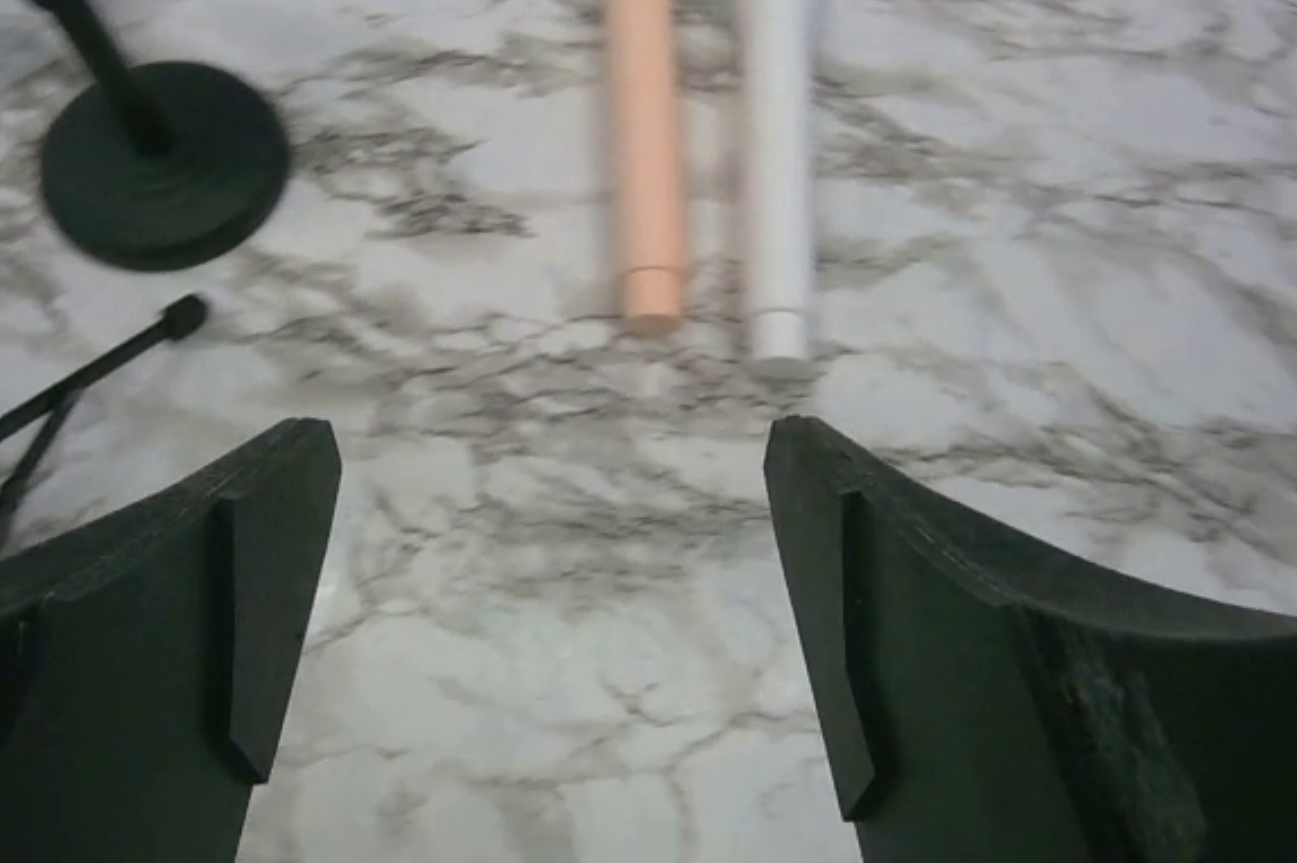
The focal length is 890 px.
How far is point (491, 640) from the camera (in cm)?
32.7
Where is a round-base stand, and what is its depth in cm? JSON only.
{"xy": [145, 213], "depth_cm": 37.9}
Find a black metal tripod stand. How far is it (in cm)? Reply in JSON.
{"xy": [166, 161], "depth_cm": 38.8}
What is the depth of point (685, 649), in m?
0.330
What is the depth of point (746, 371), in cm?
38.1
